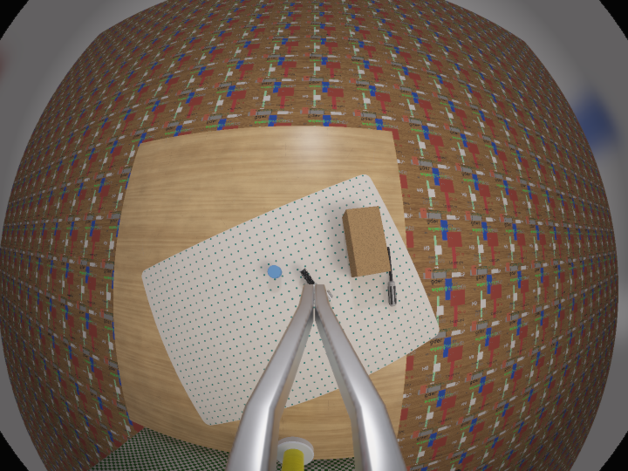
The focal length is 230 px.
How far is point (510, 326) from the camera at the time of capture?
1.01 meters

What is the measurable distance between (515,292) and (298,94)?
75.11 inches

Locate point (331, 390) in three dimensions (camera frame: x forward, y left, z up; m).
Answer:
(0.402, -0.035, -0.321)

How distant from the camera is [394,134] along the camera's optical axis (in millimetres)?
1239

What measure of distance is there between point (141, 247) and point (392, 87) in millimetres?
1695

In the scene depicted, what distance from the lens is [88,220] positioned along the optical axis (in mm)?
1081

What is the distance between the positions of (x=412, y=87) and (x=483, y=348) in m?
1.82

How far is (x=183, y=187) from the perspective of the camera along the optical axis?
0.48 meters

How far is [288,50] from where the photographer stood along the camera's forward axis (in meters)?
1.40

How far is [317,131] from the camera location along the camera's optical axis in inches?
20.55

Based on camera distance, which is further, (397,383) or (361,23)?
(361,23)

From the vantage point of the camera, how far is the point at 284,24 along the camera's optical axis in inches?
59.06

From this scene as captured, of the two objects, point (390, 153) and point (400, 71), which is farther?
point (400, 71)

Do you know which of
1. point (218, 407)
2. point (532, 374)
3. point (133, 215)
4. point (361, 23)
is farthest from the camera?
point (361, 23)

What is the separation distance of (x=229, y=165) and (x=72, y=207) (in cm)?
182.7

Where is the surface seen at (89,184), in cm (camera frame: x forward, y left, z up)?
(113.7, 172.9, 39.3)

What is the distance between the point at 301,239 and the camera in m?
0.47

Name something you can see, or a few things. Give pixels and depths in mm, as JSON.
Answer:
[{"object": "cylinder", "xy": [275, 271], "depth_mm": 425}, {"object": "screwdriver", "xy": [392, 285], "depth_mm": 435}, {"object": "box", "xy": [365, 242], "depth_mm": 410}]
